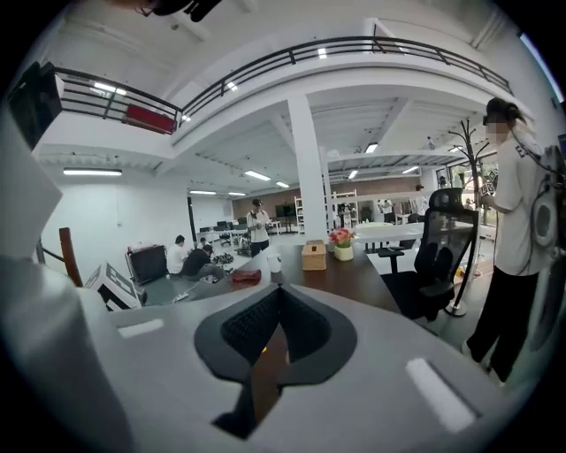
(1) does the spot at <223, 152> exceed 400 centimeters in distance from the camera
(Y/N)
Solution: N
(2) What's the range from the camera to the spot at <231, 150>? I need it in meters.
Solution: ~2.570 meters
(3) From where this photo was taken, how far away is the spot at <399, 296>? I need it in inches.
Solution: ~27.5 inches
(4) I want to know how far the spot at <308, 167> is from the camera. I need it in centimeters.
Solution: ~116.8 centimeters
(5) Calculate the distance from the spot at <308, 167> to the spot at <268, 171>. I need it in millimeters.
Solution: ~3541 millimeters
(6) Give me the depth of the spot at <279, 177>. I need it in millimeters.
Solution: ~4805 millimeters
